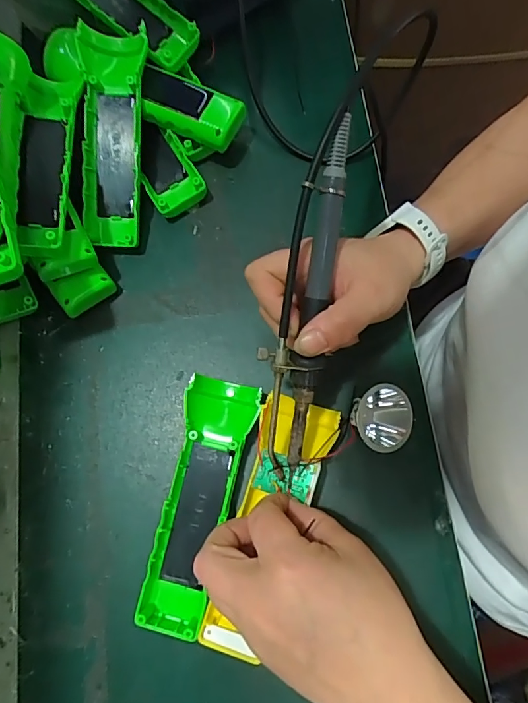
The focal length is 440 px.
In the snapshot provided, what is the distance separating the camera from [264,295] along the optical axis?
0.255 meters

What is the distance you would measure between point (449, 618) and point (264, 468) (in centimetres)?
15.0

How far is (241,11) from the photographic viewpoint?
36.8 centimetres

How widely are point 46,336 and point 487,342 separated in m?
0.308

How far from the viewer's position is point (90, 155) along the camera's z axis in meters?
0.343

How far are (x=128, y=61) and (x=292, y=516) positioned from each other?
1.166ft

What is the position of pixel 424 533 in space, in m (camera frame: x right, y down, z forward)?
(0.108, 0.123, 0.300)

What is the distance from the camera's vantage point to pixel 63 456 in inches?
12.69

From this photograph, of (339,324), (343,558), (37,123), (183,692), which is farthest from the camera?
(37,123)

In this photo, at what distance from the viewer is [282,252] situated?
256mm

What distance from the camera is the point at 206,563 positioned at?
0.723 feet

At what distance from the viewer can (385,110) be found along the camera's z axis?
1.096 feet

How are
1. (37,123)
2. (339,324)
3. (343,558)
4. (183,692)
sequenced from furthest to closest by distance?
(37,123) → (183,692) → (339,324) → (343,558)

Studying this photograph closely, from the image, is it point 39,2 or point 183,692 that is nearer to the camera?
point 183,692

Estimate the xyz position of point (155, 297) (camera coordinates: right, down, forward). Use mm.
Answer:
(-85, -43, 348)

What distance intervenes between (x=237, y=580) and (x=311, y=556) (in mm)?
38

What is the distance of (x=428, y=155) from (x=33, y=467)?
0.863m

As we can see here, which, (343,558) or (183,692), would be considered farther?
(183,692)

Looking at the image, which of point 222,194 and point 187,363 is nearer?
point 187,363

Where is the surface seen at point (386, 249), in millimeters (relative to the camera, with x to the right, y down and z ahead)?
(79, -66, 286)

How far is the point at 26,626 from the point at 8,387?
0.165 metres

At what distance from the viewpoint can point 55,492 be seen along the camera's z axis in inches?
12.45

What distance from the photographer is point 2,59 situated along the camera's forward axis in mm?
306
